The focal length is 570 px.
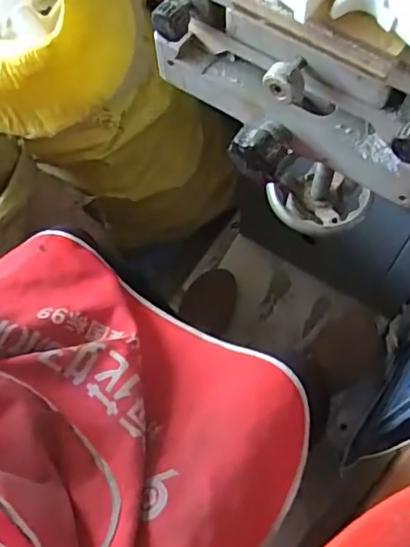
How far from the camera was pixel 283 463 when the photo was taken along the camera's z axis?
1.601 feet

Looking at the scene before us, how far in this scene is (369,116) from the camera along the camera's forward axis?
325 mm

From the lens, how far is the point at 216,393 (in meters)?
0.53

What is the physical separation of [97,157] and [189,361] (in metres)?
0.38

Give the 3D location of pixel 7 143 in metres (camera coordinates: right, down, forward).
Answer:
(-0.252, -0.167, 0.728)

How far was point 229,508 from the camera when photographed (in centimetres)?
46.4

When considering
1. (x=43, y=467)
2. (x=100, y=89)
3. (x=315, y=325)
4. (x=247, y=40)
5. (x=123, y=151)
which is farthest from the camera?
(x=315, y=325)

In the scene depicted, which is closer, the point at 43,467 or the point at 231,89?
the point at 231,89

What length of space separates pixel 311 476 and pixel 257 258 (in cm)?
39.4

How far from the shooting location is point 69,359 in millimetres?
535

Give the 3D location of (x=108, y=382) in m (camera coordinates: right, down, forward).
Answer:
(-0.087, 0.100, 0.527)

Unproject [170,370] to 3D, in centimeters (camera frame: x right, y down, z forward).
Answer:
(-3.3, 9.4, 56.0)

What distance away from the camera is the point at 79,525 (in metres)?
0.45

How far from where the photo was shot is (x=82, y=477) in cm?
47.7

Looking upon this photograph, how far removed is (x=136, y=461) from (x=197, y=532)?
74mm

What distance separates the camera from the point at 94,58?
66.4 centimetres

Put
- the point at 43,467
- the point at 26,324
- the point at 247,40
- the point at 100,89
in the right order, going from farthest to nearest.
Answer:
1. the point at 100,89
2. the point at 26,324
3. the point at 43,467
4. the point at 247,40

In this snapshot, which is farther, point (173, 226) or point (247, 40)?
point (173, 226)

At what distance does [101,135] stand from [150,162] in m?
0.12

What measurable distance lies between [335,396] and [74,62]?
0.68m

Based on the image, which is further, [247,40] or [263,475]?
[263,475]

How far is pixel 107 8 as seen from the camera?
63.4 cm

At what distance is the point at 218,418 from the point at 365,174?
269 millimetres
